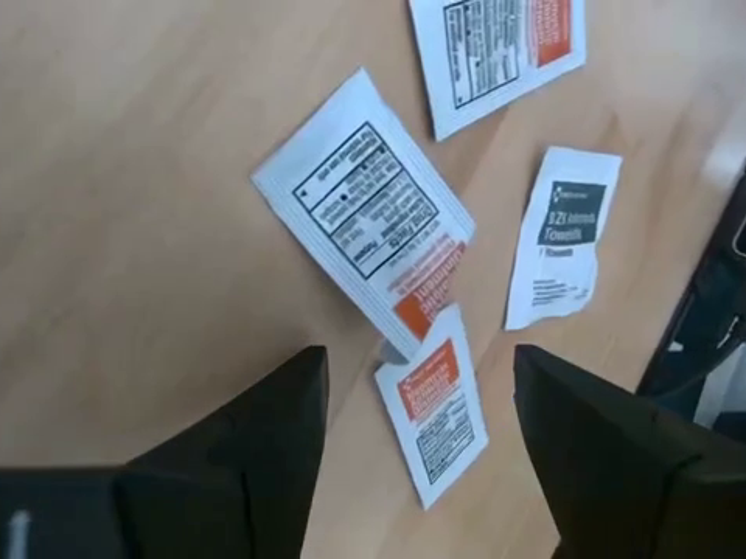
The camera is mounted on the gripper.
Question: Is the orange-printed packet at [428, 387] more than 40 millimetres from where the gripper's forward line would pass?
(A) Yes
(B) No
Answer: B

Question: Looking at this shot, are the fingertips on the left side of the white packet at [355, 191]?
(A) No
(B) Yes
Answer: A

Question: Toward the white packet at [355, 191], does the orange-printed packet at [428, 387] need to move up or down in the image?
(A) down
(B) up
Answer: B

